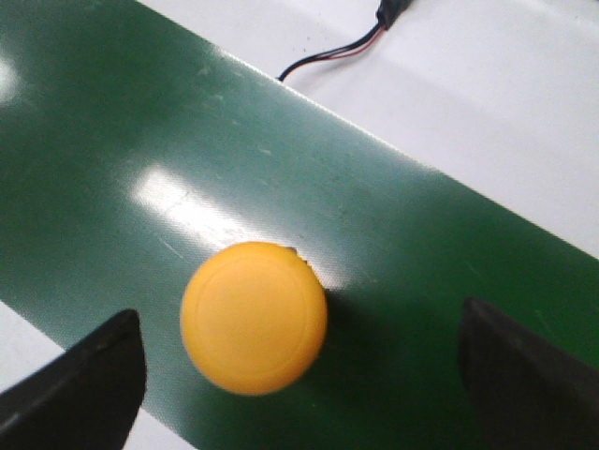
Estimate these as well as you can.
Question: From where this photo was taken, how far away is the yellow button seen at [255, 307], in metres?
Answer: 0.118 metres.

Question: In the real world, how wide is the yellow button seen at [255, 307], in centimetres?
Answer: 3.8 centimetres.

